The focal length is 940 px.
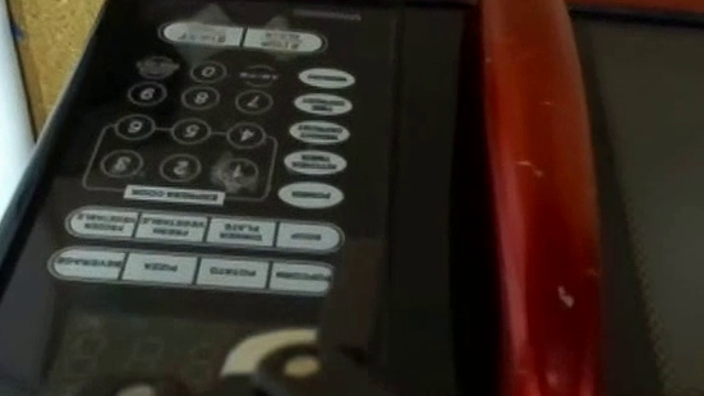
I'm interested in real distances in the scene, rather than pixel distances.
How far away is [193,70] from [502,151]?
0.122 m

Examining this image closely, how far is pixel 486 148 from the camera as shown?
0.229 meters

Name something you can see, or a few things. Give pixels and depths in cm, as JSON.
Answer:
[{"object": "handle", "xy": [542, 194], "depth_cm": 20.5}]

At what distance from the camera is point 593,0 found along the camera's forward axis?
0.326 m

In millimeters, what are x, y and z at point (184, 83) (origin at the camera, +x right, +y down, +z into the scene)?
(-51, -36, 297)

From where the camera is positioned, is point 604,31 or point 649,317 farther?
point 604,31

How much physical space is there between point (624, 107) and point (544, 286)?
12.3 centimetres

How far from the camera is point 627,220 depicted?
0.264 meters

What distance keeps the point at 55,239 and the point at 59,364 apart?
0.039 metres

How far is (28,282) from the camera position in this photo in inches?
9.47

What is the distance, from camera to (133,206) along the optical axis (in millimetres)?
260

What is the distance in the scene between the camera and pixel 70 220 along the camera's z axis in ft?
0.839

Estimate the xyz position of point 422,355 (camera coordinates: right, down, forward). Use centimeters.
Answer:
(1.7, 3.8, 22.9)

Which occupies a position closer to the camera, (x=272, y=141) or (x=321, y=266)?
(x=321, y=266)

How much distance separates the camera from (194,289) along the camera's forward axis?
0.241 m

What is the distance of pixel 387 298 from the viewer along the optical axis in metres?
0.240

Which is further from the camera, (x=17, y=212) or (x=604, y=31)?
(x=604, y=31)

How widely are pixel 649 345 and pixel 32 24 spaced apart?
1.085 feet
